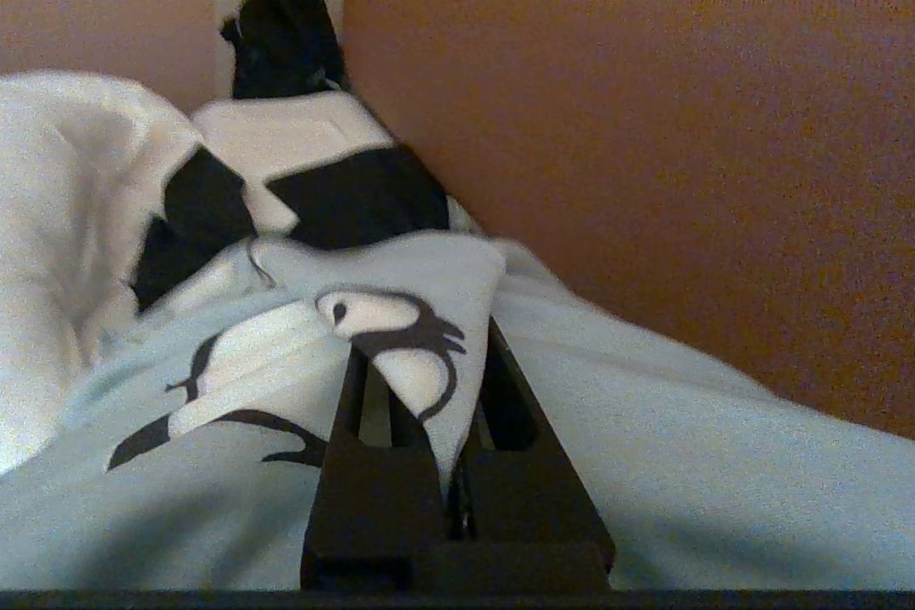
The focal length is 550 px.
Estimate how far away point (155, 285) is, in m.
0.71
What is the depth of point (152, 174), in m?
0.90
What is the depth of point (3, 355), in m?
0.55
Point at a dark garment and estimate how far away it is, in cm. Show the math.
Position in the image: (368, 197)
Edges: (295, 212), (439, 183)
Size in pixels = √((439 - 295)² + (212 - 183)²) = 147 px
Physical size ≈ 21.9 cm
Distance = focal length × physical size / size in pixels = 550 × 21.9 / 147 = 81.9 cm
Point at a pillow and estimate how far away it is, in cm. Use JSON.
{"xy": [2, 170], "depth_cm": 69.0}
